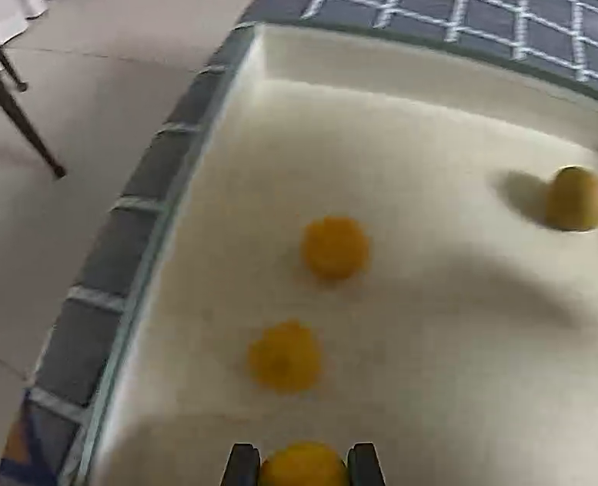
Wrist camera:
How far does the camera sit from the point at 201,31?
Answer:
Approximately 114.0 centimetres.
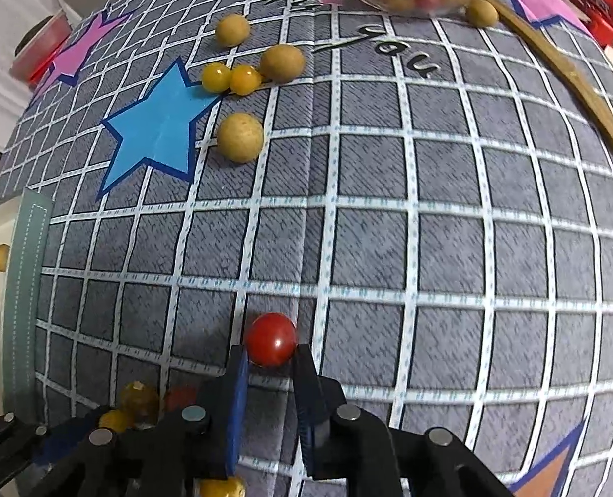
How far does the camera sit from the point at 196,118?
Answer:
Approximately 18.1 centimetres.
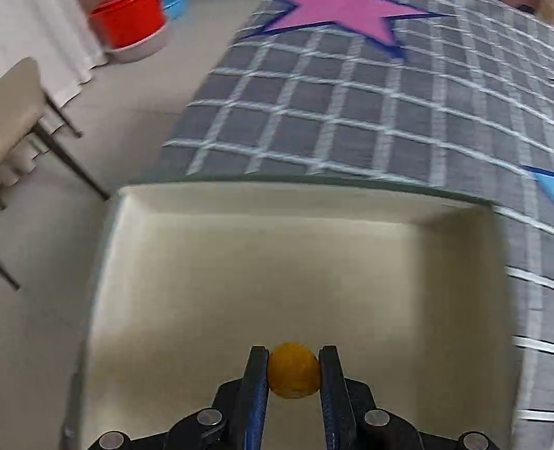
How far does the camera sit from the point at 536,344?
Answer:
Approximately 13.8 centimetres.
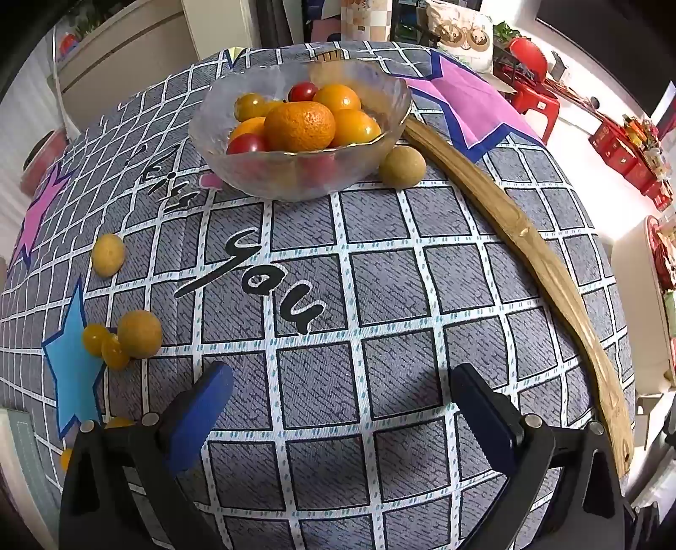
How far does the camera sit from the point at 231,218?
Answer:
Approximately 13.9 centimetres.
